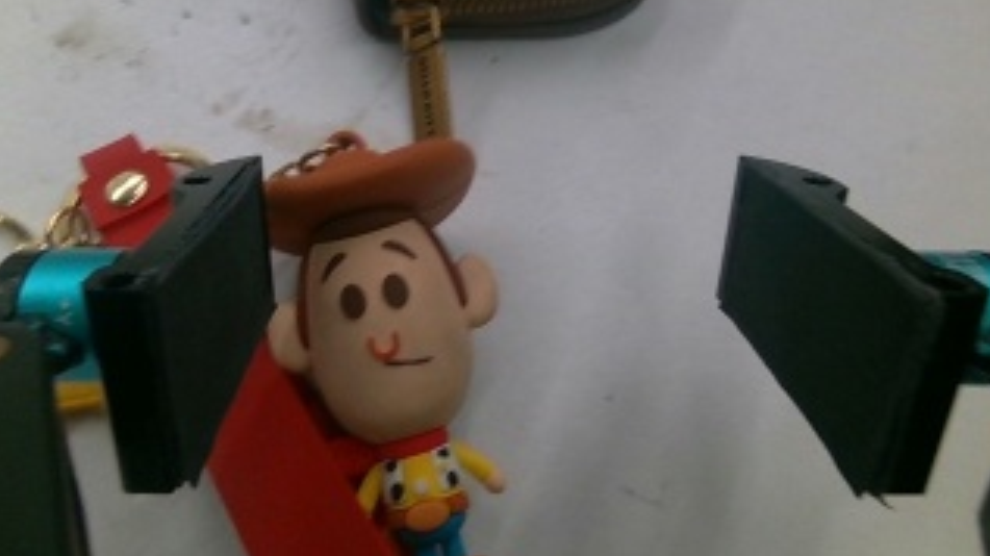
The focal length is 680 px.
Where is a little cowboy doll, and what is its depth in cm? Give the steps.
Location: (376, 326)
Endpoints: (375, 153), (392, 530)
Size in pixels = √((392 - 375)² + (530 - 153)²) = 377 px
Actual size ≈ 5.4 cm
Distance from the camera = focal length × actual size / size in pixels = 680 × 5.4 / 377 = 9.7 cm
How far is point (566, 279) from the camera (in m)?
0.129
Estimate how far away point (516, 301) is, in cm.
12.6
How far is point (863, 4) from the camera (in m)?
0.176
